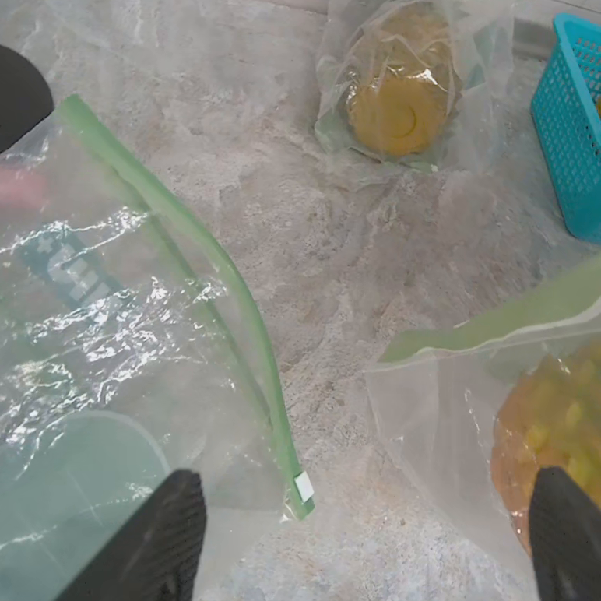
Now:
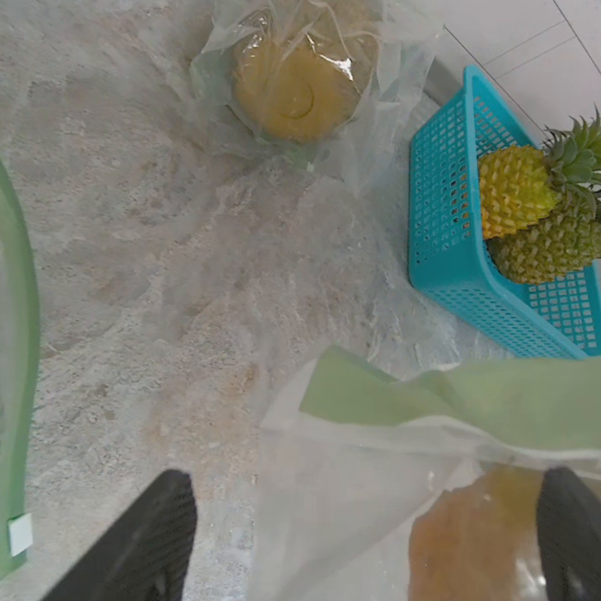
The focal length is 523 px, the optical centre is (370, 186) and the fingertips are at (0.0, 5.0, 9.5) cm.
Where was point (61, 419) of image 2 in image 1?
[308, 411]
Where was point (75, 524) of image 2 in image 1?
[341, 482]
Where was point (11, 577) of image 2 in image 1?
[308, 520]
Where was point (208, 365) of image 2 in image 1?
[403, 351]
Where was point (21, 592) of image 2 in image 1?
[320, 532]
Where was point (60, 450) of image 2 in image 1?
[314, 432]
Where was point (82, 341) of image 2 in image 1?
[305, 354]
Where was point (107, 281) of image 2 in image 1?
[309, 308]
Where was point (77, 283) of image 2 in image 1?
[289, 315]
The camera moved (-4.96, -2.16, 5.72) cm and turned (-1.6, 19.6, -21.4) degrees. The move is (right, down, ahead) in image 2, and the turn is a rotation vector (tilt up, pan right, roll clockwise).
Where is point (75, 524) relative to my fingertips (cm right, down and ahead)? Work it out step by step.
Match in image 1: (341, 482)
Lens distortion: small
With the camera's turn undone = (341, 482) rotated by (1.6, -19.6, 21.4) degrees = (37, 428)
Parallax in y = 428 − 524 = -96 px
Pixels from centre = 428 − 186 = 242 px
Depth = (focal length × move down − pixels from centre × move ahead) / parallax = (523 × (-2.16) − 242 × 5.72) / (-96) = (-1129.68 − 1384.24) / (-96) = -2513.92 / (-96) = 26.2 cm
Right of the camera ≈ -14.8 cm
Down from the camera ≈ 15.8 cm
Offset = (right, down, depth) − fingertips = (-14.8, 15.8, 26.2) − (0.0, 5.0, 9.5) = (-14.8, 10.8, 16.7) cm
Between the fingers? no
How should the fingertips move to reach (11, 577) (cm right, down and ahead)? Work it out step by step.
Match in image 1: (308, 520)
Lens distortion: small
With the camera's turn undone = (308, 520) rotated by (1.6, -19.6, 21.4) degrees = (-21, 462)
Parallax in y = 462 − 577 = -115 px
Pixels from centre = 462 − 186 = 276 px
Depth = (focal length × move down − pixels from centre × move ahead) / parallax = (523 × (-2.16) − 276 × 5.72) / (-115) = (-1129.68 − 1578.72) / (-115) = -2708.4 / (-115) = 23.6 cm
Right of the camera ≈ -16.2 cm
Down from the camera ≈ 16.5 cm
Offset = (right, down, depth) − fingertips = (-16.2, 16.5, 23.6) − (0.0, 5.0, 9.5) = (-16.2, 11.5, 14.1) cm
Between the fingers? no
